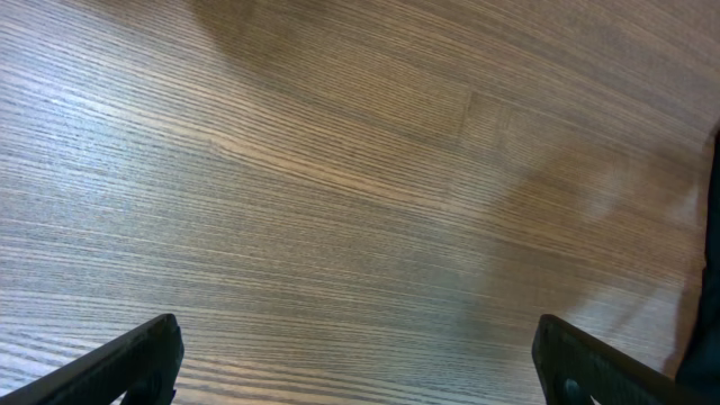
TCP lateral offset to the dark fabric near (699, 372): right by 0.323 meters
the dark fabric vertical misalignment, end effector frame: down by 0.224 meters
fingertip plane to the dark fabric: 0.169 meters
